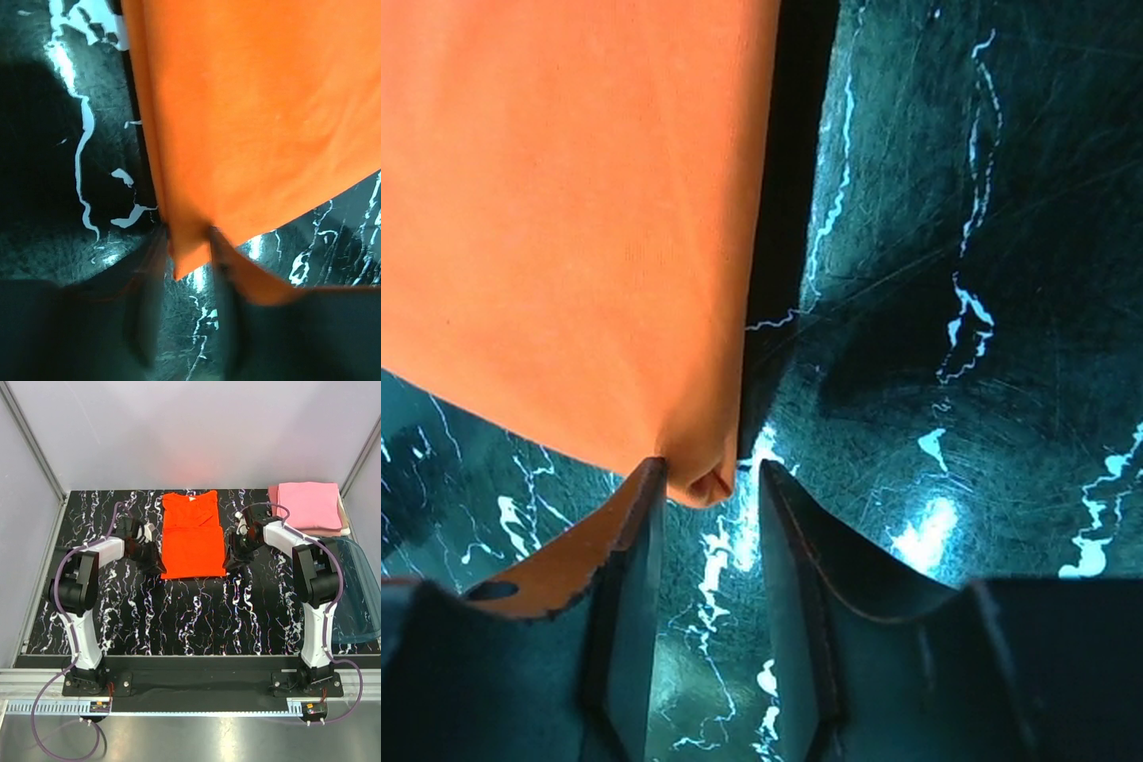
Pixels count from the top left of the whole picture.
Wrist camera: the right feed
Q1. Approach-axis distance from fingertips to the shirt at [521, 207], please. (in inches) Answer in JSON.
A1. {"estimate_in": 1.6}

Q2. Which way to the shirt at [521, 207] from the tool tip, left or right? Answer in JSON.
A2. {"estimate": "left"}

